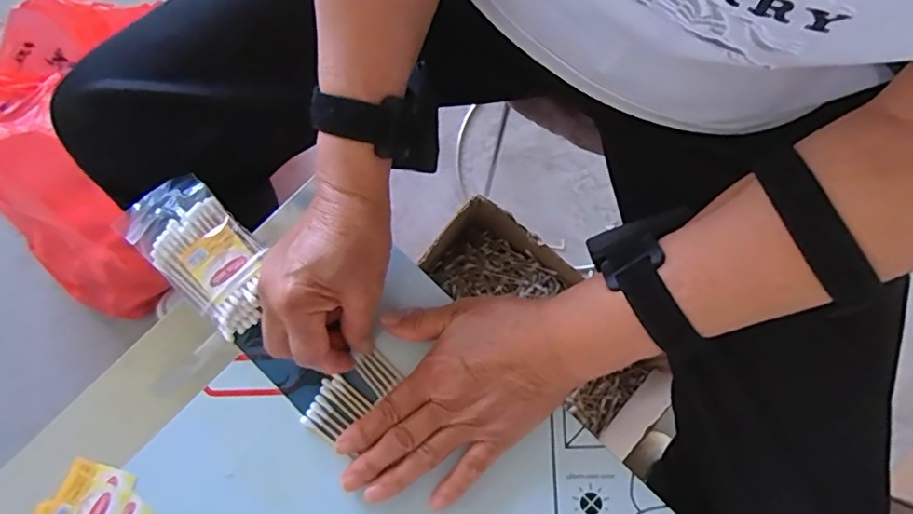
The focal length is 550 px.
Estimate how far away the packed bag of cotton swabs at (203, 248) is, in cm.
38.7
